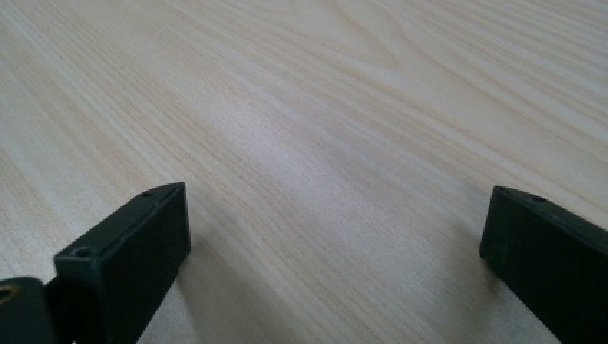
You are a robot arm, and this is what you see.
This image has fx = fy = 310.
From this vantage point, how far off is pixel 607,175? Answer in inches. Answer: 4.3 in
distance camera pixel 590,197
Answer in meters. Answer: 0.105 m
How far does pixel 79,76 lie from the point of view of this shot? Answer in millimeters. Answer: 131 mm
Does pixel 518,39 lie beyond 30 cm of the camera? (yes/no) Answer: no
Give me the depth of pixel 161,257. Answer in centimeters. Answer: 6.7 cm
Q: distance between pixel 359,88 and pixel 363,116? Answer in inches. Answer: 0.6 in
